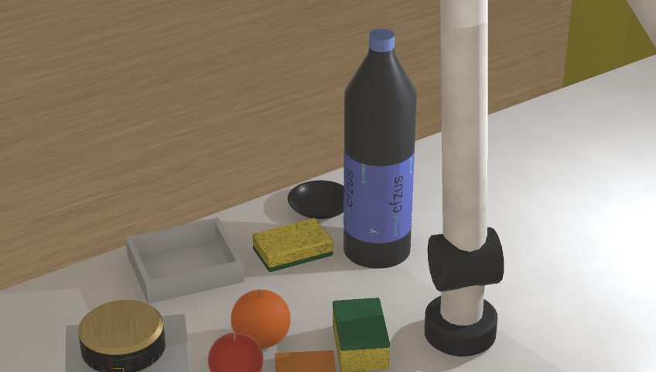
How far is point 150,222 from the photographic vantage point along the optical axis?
3.227 meters

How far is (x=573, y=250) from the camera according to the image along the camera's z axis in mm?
1672

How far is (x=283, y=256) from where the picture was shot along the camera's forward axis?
1.628m

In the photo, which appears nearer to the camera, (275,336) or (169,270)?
(275,336)

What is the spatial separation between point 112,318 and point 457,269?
393 mm

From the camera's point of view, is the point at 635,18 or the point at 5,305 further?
the point at 635,18

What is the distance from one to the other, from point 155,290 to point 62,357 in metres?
0.145

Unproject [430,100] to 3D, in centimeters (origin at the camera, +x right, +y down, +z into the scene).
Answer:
(30.2, -25.2, 375.4)

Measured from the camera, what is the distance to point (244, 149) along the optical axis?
3.523 meters

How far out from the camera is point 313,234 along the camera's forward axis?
5.448 ft

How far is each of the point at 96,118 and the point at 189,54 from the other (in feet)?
1.522

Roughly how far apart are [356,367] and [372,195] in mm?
228

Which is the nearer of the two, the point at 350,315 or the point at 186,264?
the point at 350,315

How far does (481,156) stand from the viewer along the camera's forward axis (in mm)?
1399

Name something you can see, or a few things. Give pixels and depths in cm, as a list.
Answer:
- tray [184, 260]: 165.0 cm
- sponge [292, 244]: 164.2 cm

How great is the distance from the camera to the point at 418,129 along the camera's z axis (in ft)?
11.845

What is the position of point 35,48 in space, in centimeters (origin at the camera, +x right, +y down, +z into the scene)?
(-92.5, -43.5, 404.1)

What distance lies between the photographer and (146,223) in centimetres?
322.1
